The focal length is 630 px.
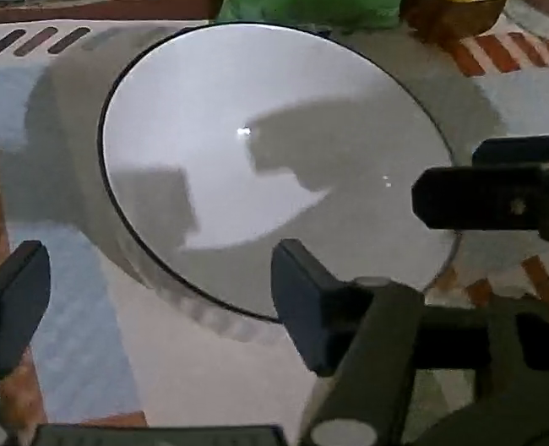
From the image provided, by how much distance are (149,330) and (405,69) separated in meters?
0.200

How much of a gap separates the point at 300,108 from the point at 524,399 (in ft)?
0.585

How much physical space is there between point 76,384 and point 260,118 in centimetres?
11.7

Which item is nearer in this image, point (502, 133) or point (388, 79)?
point (388, 79)

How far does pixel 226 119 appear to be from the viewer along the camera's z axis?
0.230 meters

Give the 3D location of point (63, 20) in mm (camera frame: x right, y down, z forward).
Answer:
(-100, -97, 280)

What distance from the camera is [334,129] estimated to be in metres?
0.237

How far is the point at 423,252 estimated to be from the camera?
7.90 inches

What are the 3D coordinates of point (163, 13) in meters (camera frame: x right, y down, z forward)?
(-0.056, -0.107, 0.307)

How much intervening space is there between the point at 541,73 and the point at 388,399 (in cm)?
35.7

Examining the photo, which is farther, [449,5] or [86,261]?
[449,5]

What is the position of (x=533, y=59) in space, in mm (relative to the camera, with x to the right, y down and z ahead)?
(173, -98, 379)

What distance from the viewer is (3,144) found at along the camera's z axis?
0.760ft

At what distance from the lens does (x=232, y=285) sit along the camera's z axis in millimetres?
225

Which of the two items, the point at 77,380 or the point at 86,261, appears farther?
the point at 86,261

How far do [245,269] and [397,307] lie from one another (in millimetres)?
132

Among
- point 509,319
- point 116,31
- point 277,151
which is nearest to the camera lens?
point 509,319

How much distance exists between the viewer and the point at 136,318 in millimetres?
212

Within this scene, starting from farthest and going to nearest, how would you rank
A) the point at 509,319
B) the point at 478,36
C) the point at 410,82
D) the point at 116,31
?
the point at 478,36, the point at 410,82, the point at 116,31, the point at 509,319

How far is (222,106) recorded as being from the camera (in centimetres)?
22.6

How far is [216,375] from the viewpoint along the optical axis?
21.1cm

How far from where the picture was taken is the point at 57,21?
0.912ft

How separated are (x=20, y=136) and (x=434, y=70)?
0.729 ft
